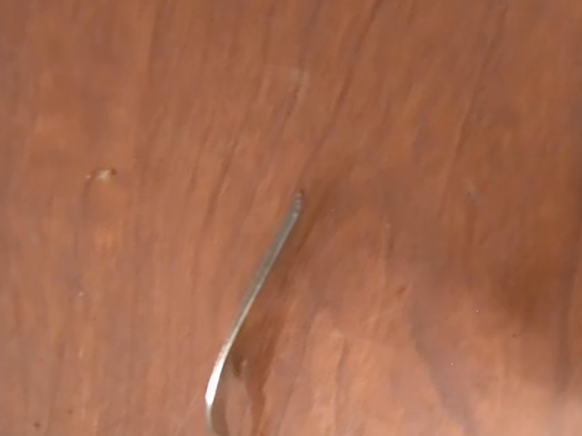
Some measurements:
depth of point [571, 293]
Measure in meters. Depth: 0.106 m.
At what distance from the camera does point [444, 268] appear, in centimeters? Estimated at 11.7 cm.
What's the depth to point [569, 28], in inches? I'd estimate 3.9 in.
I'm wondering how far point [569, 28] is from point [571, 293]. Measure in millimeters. Somewhere around 49 mm.
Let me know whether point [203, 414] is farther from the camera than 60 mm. yes
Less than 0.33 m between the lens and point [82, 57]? yes
